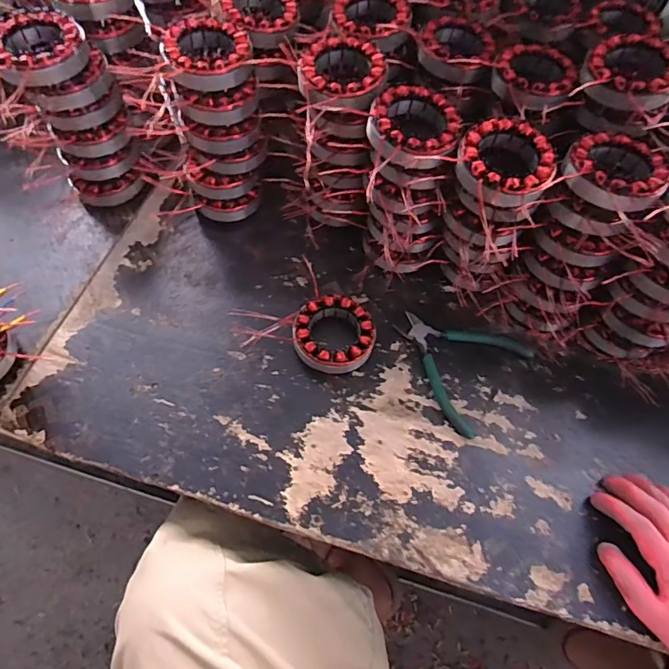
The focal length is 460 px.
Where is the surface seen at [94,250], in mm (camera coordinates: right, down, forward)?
(-289, -102, 560)

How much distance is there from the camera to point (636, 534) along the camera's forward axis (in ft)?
1.338

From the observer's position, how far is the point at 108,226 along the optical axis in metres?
0.578

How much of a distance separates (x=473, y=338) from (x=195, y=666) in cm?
41.1

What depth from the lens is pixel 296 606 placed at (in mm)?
458

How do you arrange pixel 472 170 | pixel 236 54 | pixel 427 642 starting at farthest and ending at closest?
pixel 427 642 → pixel 236 54 → pixel 472 170

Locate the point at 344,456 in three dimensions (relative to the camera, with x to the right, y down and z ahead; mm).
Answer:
(10, 121, 459)

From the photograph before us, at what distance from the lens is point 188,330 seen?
1.704ft

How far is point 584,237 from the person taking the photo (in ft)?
1.444

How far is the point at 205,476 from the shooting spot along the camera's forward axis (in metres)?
0.442

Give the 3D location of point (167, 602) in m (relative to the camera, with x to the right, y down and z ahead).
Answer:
(-0.138, 0.221, 0.384)

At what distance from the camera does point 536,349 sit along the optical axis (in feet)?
1.726

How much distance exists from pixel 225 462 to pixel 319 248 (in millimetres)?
277

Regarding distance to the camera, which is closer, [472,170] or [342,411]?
[472,170]

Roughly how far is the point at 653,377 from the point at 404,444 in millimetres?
289

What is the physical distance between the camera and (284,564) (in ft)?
1.481

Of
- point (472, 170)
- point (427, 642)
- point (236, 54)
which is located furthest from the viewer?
point (427, 642)

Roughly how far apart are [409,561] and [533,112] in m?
0.461

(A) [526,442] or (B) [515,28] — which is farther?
(B) [515,28]

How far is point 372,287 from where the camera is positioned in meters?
0.562

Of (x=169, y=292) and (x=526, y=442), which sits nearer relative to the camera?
(x=526, y=442)

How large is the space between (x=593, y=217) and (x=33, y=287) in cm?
59.3

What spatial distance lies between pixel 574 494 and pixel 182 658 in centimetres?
38.0
